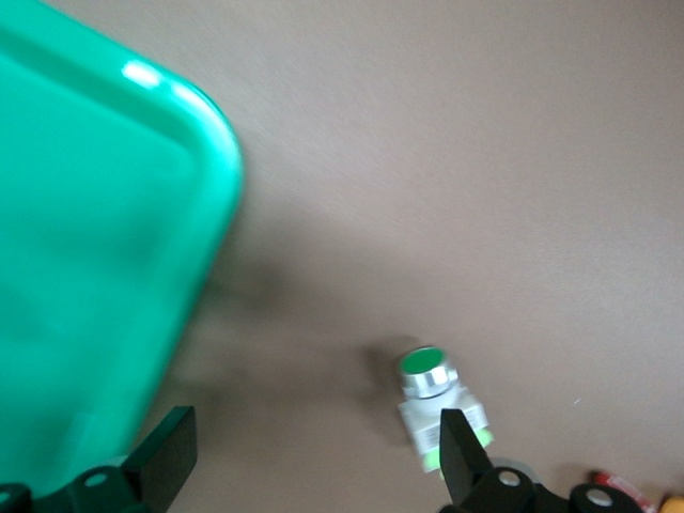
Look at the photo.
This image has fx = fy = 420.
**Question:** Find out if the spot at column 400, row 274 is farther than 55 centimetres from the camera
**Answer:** no

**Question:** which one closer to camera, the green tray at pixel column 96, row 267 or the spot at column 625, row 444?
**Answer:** the green tray at pixel column 96, row 267

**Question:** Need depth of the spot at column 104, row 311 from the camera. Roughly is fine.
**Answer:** 20 centimetres

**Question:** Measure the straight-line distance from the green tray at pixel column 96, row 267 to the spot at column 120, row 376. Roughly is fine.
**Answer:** 5 centimetres

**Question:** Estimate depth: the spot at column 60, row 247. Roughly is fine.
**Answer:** 19 centimetres

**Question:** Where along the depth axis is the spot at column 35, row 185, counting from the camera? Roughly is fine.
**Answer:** 18 centimetres

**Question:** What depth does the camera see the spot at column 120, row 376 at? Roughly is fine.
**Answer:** 18 centimetres

